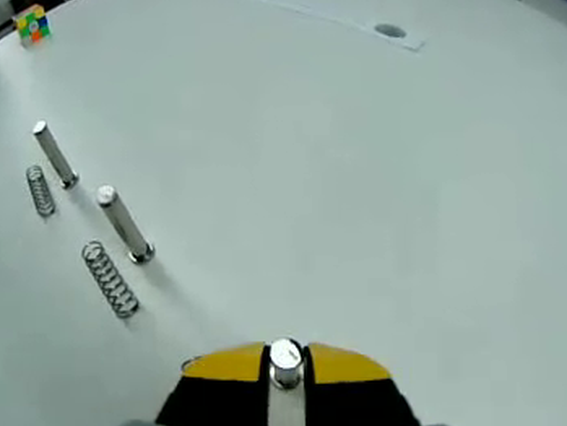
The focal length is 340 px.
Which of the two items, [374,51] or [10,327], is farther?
[374,51]

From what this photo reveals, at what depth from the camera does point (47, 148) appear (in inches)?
7.80

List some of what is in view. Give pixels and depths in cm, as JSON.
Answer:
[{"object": "colour cube", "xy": [34, 26], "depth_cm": 40.8}]

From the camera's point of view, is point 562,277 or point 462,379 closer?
point 462,379

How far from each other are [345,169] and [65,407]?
0.783 ft

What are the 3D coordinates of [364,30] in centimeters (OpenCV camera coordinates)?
(10.4, -23.2, 38.4)

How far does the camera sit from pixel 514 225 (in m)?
0.210

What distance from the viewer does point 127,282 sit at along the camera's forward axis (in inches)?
7.39

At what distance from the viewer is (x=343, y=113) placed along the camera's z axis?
0.279m

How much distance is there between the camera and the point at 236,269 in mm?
195

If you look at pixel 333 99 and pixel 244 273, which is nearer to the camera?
pixel 244 273

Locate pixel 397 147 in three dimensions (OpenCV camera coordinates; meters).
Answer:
(0.089, -0.051, 0.255)

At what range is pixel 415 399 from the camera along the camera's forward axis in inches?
5.87

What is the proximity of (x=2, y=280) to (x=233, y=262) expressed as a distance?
173 millimetres

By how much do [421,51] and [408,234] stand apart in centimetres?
27.0

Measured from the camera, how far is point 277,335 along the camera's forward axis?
172 millimetres

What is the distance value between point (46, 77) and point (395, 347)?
0.471m

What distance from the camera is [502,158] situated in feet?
0.820
